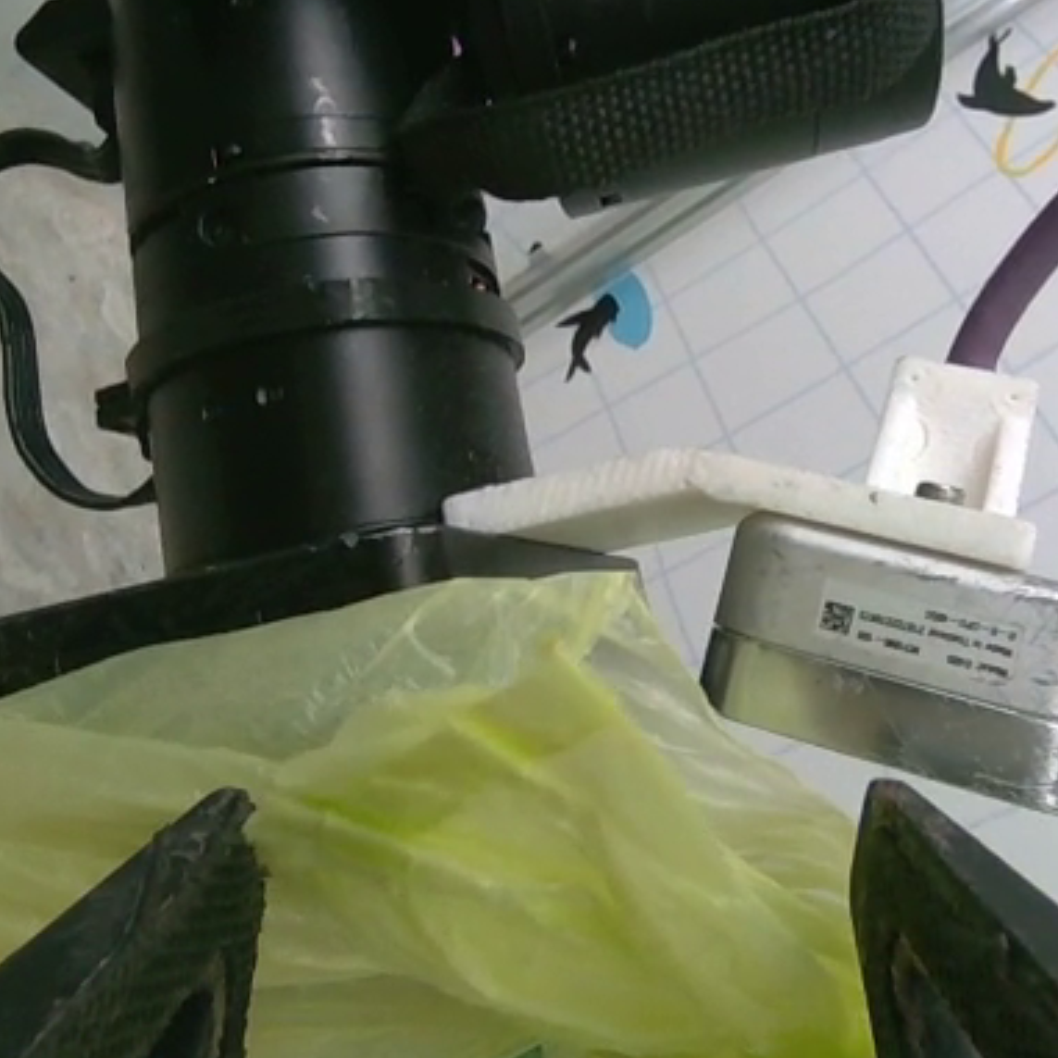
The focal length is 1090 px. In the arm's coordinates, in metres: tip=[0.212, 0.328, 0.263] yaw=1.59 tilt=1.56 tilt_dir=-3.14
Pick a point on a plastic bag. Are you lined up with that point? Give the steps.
Plastic bag: at (540, 873)
Spot straight below the gripper: left of the picture
Offset right in the picture ≈ 0.006 m
Offset up in the picture ≈ 0.005 m
Picture right, in the arm's axes = (cos(yaw), sin(yaw)) = (cos(1.59), sin(1.59)) = (-0.019, 1.000)
Picture up, in the arm's axes = (-sin(yaw), cos(yaw)) = (-1.000, -0.019)
Move = offset right * picture right + offset up * picture up = 0.006 * (-0.019, 1.000) + 0.005 * (-1.000, -0.019) = (-0.005, 0.006) m
Goal = tip + move = (0.212, 0.328) + (-0.005, 0.006) = (0.207, 0.334) m
Distance to move = sqrt((-0.005)^2 + 0.006^2) = 0.008 m
Lined up (within 0.02 m)? 0.008 < 0.02, so yes
